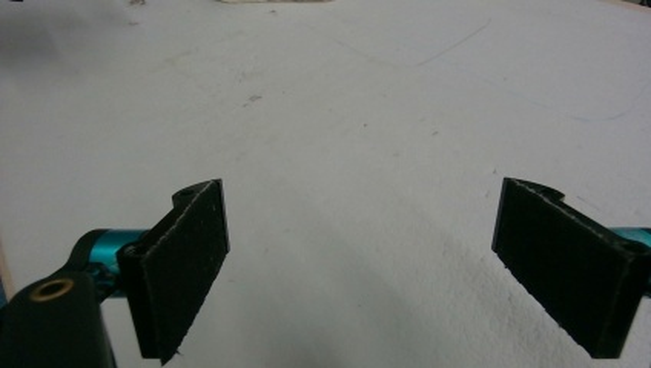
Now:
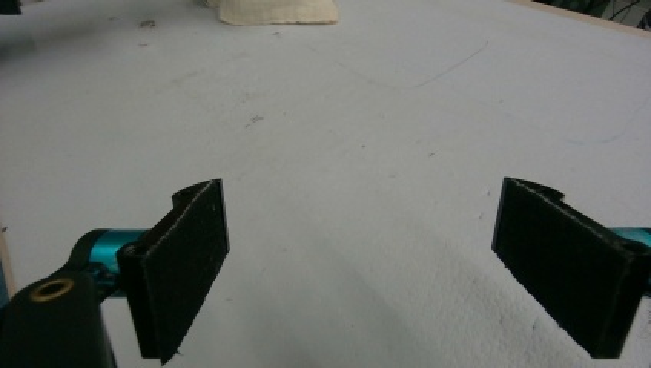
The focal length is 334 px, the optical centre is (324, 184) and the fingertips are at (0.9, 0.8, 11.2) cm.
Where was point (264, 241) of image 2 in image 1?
[266, 221]
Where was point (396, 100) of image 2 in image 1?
[398, 78]
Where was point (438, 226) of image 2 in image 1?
[444, 204]
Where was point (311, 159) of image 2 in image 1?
[312, 138]
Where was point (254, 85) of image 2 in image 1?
[250, 63]
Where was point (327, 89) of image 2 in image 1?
[327, 68]
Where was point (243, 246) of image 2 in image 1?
[244, 225]
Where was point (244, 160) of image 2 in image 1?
[243, 140]
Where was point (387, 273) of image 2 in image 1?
[393, 252]
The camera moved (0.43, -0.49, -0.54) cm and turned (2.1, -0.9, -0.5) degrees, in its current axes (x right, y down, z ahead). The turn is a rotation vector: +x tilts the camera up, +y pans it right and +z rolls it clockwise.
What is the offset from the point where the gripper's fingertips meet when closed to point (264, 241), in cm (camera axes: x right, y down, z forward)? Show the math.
Match in image 1: (266, 221)
Lens distortion: small
Without the rotation = (266, 221) rotated by (-2.1, 0.9, 0.5) degrees = (271, 233)
Shift in y = 233 − 241 = -8 px, too small to triangulate
Depth by eye ≈ 17.5 cm
Right of the camera = (x − centre x) × depth / focal length = (264 − 324) × 17.5 / 334 = -3.1 cm
Down from the camera = (y − centre y) × depth / focal length = (241 − 184) × 17.5 / 334 = 3.0 cm
From the fingertips = (right, down, depth) − fingertips = (-3.1, 3.0, 17.5) − (0.9, 0.8, 11.2) = (-4.0, 2.2, 6.3) cm
Between the fingers? no
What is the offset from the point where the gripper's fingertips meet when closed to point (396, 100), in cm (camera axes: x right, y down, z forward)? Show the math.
Match in image 1: (398, 78)
Lens distortion: small
Without the rotation = (398, 78) rotated by (-2.1, 0.9, 0.5) degrees = (404, 92)
Shift in x = 404 − 396 = 8 px, too small to triangulate
Depth by eye ≈ 25.9 cm
Right of the camera = (x − centre x) × depth / focal length = (396 − 324) × 25.9 / 334 = 5.6 cm
Down from the camera = (y − centre y) × depth / focal length = (100 − 184) × 25.9 / 334 = -6.5 cm
From the fingertips = (right, down, depth) − fingertips = (5.6, -6.5, 25.9) − (0.9, 0.8, 11.2) = (4.7, -7.3, 14.7) cm
Between the fingers? no
